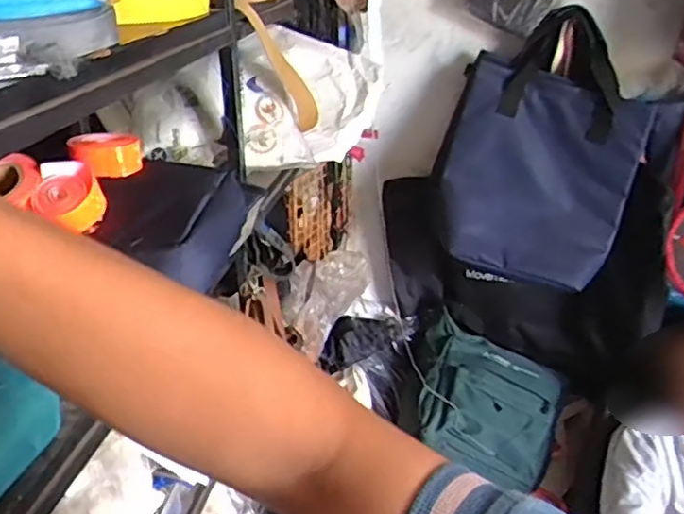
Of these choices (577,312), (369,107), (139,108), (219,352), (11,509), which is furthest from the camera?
(577,312)

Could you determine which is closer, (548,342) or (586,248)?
(586,248)

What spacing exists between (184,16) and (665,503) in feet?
3.91

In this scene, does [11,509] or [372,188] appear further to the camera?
[372,188]

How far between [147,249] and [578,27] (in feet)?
3.12

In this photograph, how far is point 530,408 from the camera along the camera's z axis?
141.0 centimetres

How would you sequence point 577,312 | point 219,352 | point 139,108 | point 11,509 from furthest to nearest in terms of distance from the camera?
point 577,312, point 139,108, point 11,509, point 219,352

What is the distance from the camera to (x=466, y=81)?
1227 mm

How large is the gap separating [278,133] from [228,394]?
2.081ft

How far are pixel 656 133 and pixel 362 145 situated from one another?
53.8 centimetres

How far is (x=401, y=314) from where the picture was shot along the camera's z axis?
61.04 inches

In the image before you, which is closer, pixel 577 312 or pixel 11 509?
pixel 11 509

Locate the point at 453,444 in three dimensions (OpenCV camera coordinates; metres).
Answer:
(0.235, 0.394, 1.330)

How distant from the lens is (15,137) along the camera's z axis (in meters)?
0.41

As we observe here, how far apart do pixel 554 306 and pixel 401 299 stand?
0.36 metres

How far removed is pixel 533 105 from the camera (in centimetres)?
119.7

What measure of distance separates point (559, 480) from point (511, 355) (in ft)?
0.94

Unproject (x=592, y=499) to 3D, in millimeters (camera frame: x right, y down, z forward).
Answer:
(550, 531, 1385)

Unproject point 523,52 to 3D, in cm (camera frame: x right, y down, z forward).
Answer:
(34.2, -38.5, 118.6)

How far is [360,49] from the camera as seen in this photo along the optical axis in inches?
43.82

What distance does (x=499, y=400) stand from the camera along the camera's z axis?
54.32 inches

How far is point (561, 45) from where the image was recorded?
3.771ft

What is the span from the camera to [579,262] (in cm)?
120.7
